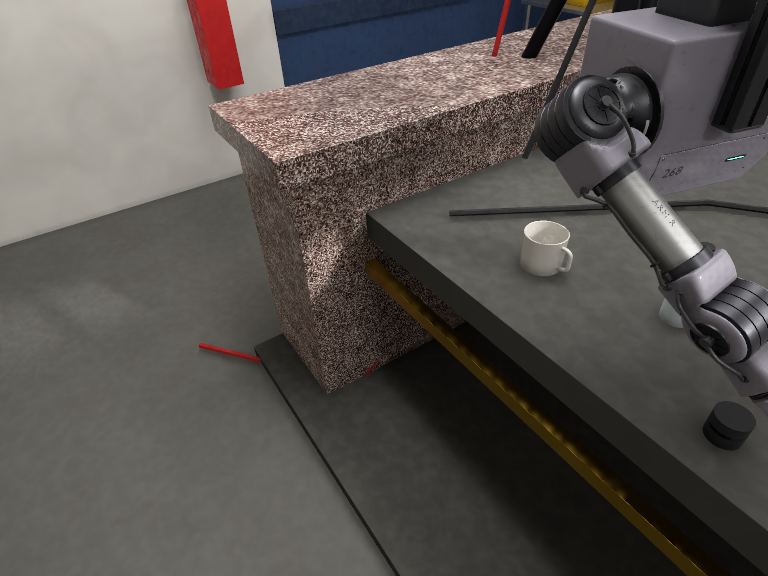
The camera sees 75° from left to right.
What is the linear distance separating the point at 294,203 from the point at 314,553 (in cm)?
115.1

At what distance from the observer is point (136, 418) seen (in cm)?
213.0

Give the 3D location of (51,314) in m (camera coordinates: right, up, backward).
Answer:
(-1.768, -0.141, -2.675)

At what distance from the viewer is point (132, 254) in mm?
3077

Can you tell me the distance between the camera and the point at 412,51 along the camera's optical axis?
13.543 feet

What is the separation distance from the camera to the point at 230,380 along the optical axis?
2269mm

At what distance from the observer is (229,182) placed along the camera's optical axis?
3.755 meters

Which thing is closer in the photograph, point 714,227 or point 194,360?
point 714,227

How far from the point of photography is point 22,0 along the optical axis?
8.738 ft

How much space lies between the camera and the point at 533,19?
4.660 m

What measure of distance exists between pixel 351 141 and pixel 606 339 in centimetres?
87.6

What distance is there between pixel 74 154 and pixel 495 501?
10.369ft

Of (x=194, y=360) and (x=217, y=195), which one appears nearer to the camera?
(x=194, y=360)

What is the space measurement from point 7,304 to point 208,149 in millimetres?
1602

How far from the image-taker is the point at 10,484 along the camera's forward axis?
191.7 cm

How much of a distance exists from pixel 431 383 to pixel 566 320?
960 mm

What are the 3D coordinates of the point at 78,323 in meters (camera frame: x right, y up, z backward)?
(-1.585, -0.184, -2.610)

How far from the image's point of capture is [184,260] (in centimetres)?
300.5

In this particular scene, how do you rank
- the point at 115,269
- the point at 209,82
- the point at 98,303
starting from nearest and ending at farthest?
the point at 98,303 < the point at 115,269 < the point at 209,82

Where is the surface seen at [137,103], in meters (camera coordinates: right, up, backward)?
(-1.575, 1.179, -3.214)

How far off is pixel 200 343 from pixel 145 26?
2.015m

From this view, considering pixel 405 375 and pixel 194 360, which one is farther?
pixel 194 360

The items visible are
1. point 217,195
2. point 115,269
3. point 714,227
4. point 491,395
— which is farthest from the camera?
point 217,195
